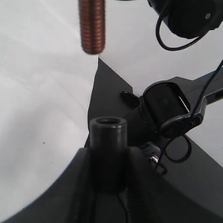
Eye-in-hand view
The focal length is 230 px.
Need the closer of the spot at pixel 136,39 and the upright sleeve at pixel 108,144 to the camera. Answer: upright sleeve at pixel 108,144
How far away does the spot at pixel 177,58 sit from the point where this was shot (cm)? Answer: 70.3
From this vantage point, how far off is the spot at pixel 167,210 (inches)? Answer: 2.6
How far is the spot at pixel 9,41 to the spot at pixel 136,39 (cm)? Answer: 39.1
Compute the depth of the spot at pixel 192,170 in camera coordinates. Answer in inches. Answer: 28.1
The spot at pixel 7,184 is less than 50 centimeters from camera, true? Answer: yep
